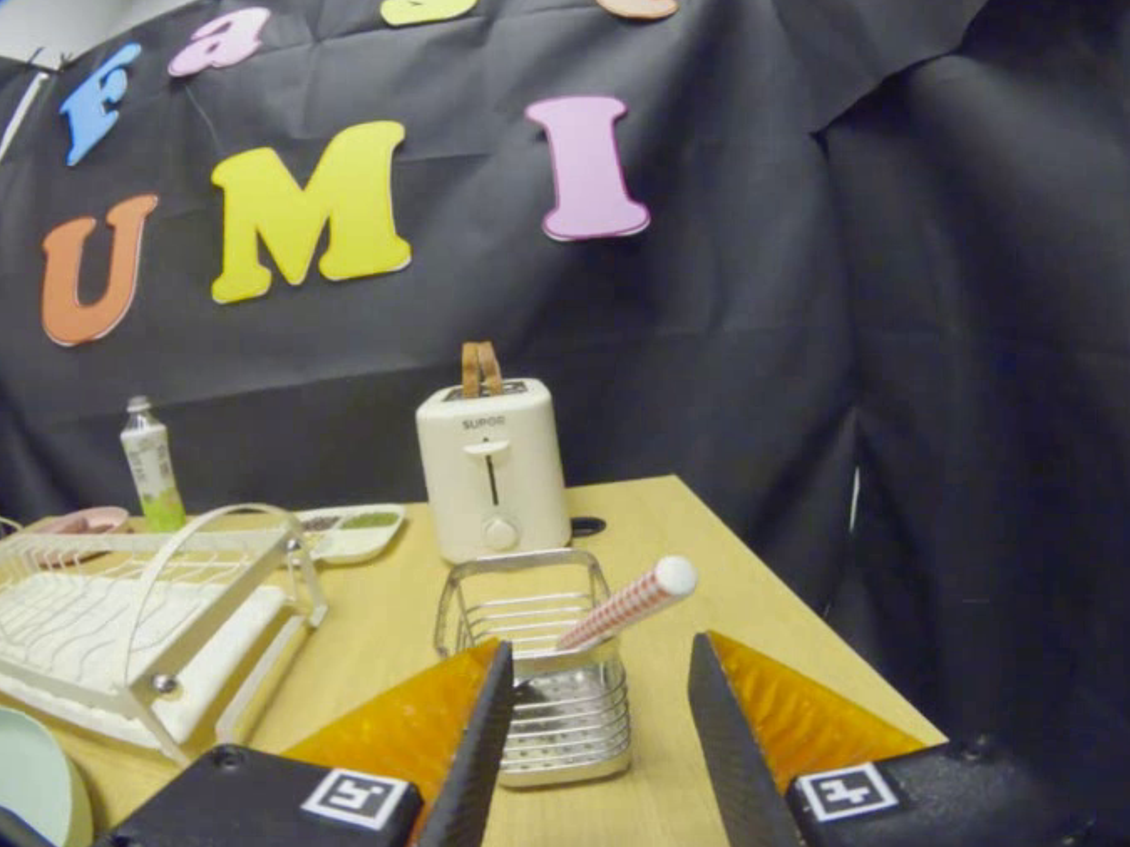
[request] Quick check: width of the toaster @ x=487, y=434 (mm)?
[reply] 118 millimeters.
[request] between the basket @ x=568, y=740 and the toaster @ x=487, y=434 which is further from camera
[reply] The toaster.
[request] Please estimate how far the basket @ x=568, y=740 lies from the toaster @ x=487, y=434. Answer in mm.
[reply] 300 millimeters.
